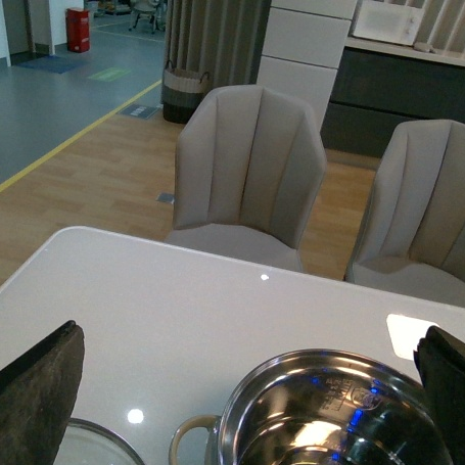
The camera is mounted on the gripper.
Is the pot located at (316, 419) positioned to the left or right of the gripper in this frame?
Right!
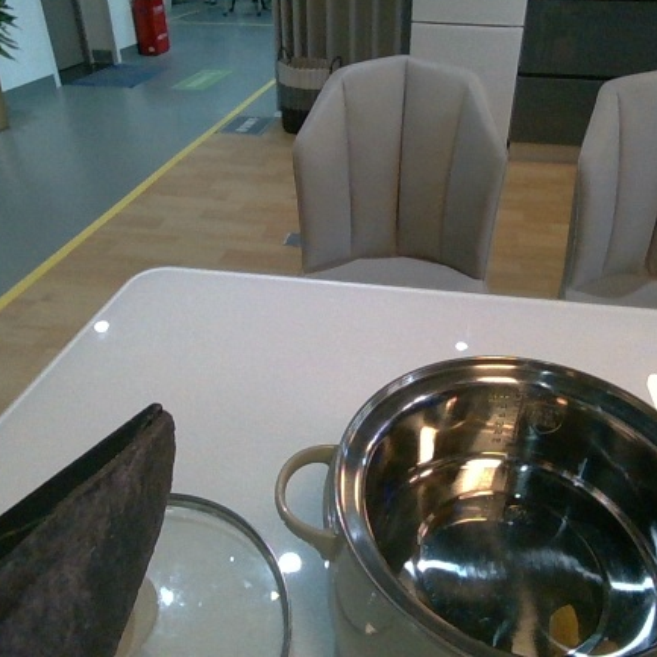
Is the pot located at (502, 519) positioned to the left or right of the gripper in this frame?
Right!
